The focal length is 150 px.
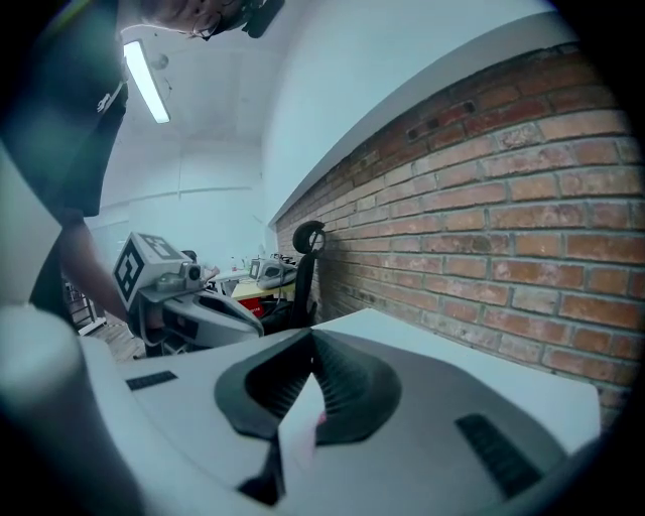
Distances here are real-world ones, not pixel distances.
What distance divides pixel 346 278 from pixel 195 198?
2.53m

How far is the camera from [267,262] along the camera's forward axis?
42.15 inches

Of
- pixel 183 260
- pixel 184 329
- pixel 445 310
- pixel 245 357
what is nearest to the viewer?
pixel 245 357

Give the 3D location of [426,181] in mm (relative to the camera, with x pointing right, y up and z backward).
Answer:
(316, 219, -362)

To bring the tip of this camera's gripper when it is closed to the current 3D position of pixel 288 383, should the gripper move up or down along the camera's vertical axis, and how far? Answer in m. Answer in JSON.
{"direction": "down", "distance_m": 0.027}

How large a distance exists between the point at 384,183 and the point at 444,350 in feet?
1.86

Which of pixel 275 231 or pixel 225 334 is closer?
pixel 225 334

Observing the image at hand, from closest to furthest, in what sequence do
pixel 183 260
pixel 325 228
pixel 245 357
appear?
pixel 245 357
pixel 183 260
pixel 325 228

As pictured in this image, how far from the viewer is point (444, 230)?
0.34m

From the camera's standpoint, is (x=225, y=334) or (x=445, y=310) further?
(x=445, y=310)

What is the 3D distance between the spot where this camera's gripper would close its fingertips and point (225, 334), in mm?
86

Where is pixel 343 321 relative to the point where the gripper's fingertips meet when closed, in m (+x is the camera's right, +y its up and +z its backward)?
(0.102, -0.194, -0.441)

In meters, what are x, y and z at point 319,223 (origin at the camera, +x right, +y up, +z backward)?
(0.009, 0.168, -0.747)

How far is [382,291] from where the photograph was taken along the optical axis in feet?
1.88

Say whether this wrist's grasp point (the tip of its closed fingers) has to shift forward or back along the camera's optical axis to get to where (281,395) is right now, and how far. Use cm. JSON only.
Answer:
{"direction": "back", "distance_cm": 3.4}

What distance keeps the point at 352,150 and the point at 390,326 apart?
0.70 m

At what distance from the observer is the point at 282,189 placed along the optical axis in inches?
48.69

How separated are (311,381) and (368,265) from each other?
1.595 ft

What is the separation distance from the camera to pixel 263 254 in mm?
2307

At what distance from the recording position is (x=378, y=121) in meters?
0.37

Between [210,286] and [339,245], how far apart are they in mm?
1913

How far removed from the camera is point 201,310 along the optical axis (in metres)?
0.13

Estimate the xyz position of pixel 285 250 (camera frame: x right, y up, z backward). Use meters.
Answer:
(-0.421, 0.085, -1.947)

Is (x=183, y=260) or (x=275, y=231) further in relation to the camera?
(x=275, y=231)

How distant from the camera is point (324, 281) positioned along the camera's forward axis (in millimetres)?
1038

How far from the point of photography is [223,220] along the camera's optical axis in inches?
82.17

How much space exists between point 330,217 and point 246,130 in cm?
253.1
